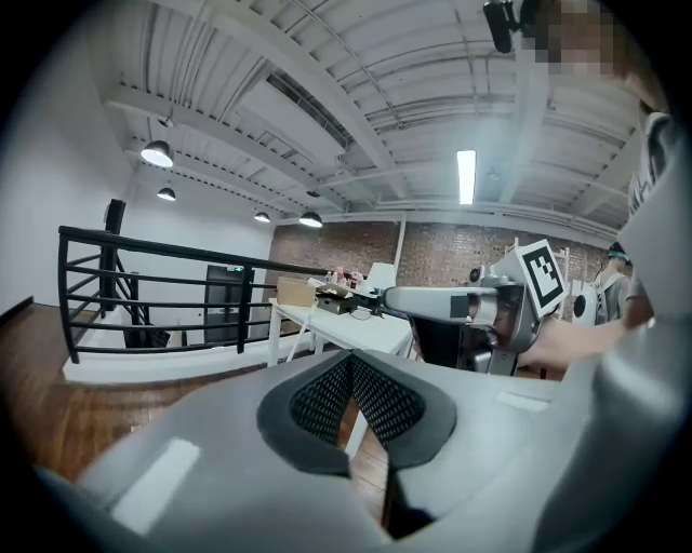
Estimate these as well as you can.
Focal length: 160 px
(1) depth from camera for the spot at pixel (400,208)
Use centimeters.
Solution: 357.9 cm
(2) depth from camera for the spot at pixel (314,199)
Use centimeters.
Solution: 483.8 cm
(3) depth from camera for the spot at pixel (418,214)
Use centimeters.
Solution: 338.8 cm
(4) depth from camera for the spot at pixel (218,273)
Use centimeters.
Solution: 528.0 cm
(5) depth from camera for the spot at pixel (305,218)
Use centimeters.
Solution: 330.1 cm
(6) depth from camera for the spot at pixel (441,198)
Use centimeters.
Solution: 312.0 cm
